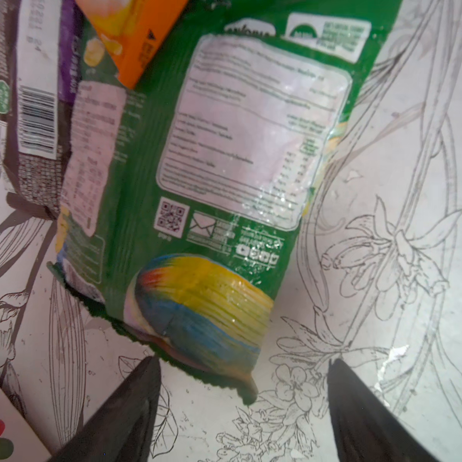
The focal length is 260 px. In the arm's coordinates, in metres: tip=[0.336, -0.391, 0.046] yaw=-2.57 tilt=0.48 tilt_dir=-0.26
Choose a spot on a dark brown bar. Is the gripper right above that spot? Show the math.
Dark brown bar: at (27, 119)
Going straight down, the gripper lands at: (249, 356)
Offset right in the image ~ -0.120 m
Offset up in the image ~ 0.096 m
Image right, in the arm's axes = (cos(yaw), sin(yaw)) = (cos(-2.57), sin(-2.57)) = (-0.841, -0.541)
Image up, in the arm's axes = (-sin(yaw), cos(yaw)) = (0.541, -0.841)
Move = offset right * image right + offset up * image up = -0.120 * (-0.841, -0.541) + 0.096 * (0.541, -0.841) = (0.153, -0.016) m
Goal = tip + move = (0.336, -0.391) + (0.153, -0.016) = (0.489, -0.407) m
Distance to move = sqrt(0.153**2 + (-0.016)**2) = 0.154 m
Lined up (within 0.02 m)? 0.154 >= 0.02, so no
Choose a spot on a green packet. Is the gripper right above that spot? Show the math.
Green packet: at (227, 160)
Going straight down, the gripper lands at: (249, 356)
Offset right in the image ~ -0.008 m
Offset up in the image ~ 0.072 m
Image right, in the arm's axes = (cos(yaw), sin(yaw)) = (cos(-2.57), sin(-2.57)) = (-0.841, -0.541)
Image up, in the arm's axes = (-sin(yaw), cos(yaw)) = (0.541, -0.841)
Move = offset right * image right + offset up * image up = -0.008 * (-0.841, -0.541) + 0.072 * (0.541, -0.841) = (0.046, -0.056) m
Goal = tip + move = (0.336, -0.391) + (0.046, -0.056) = (0.382, -0.447) m
Distance to move = sqrt(0.046**2 + (-0.056)**2) = 0.072 m
Lined up (within 0.02 m)? 0.072 >= 0.02, so no
